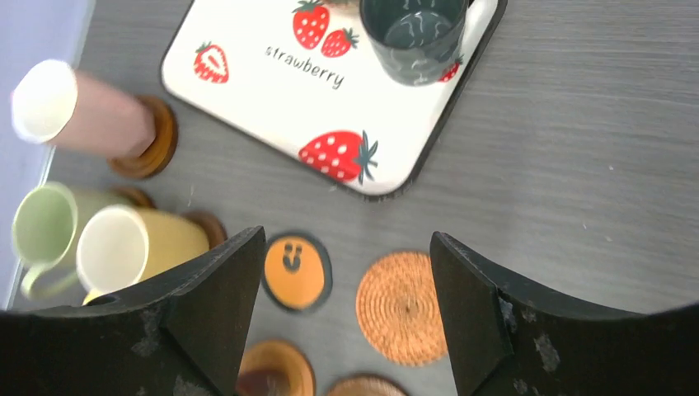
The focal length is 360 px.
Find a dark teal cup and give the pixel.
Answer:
(412, 37)

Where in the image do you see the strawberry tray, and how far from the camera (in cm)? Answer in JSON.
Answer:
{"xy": [247, 90], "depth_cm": 42.4}

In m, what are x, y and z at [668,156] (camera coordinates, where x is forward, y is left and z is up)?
(0.309, -0.278, 0.038)

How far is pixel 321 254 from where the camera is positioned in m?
0.38

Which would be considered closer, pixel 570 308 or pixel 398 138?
pixel 570 308

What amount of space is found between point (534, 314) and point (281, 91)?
0.39 metres

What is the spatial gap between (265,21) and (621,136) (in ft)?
1.31

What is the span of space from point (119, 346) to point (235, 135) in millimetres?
393

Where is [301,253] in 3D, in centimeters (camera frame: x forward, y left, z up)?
(38.2, 5.4, -5.8)

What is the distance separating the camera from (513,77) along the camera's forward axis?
0.35 metres

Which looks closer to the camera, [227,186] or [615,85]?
[615,85]

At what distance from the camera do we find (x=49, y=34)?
1.760 feet

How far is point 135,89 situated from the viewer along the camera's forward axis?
1.557 ft

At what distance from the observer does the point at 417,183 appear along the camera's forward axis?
0.36 m

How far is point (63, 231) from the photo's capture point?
41.0 cm

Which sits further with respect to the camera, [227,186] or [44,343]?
[227,186]

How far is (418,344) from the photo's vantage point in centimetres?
33.8

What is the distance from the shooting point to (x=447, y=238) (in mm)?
135

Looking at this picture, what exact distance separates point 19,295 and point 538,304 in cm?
65.5
